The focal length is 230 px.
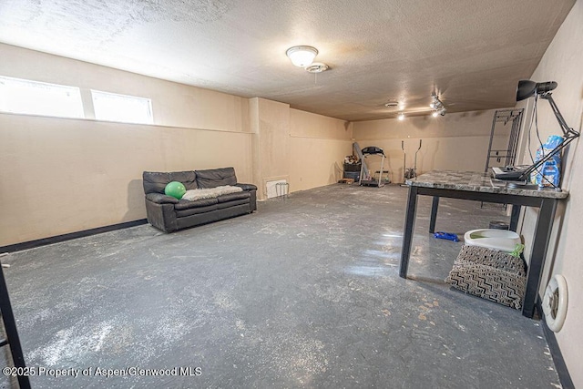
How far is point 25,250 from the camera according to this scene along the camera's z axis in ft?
9.34

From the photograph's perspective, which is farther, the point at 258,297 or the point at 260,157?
the point at 260,157

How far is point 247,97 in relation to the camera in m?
5.41

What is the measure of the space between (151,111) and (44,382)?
3.85 metres

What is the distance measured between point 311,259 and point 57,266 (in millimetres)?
2680

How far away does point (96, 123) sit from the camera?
333 centimetres

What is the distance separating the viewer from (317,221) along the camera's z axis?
395 cm

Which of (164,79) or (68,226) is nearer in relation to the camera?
(68,226)

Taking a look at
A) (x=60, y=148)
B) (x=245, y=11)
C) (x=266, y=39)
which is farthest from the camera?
(x=60, y=148)

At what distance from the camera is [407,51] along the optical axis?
9.41ft

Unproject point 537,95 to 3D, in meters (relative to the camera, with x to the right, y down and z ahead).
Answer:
(1.89, -0.76, 1.78)

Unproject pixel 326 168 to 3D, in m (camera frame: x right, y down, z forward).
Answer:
(1.25, -0.91, 8.27)

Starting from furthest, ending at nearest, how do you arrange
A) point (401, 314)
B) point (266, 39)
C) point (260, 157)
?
1. point (260, 157)
2. point (266, 39)
3. point (401, 314)

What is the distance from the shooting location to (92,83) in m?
3.30

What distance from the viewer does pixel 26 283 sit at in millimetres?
2119

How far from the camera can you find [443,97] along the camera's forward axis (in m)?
5.24

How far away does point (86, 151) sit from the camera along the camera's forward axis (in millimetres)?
3273

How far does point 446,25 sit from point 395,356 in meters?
2.90

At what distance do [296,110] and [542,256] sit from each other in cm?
622

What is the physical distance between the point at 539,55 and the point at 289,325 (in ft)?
14.1

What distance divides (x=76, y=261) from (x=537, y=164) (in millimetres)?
4337

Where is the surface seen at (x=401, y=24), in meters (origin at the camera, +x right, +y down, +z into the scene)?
(1.07, -1.66, 2.26)
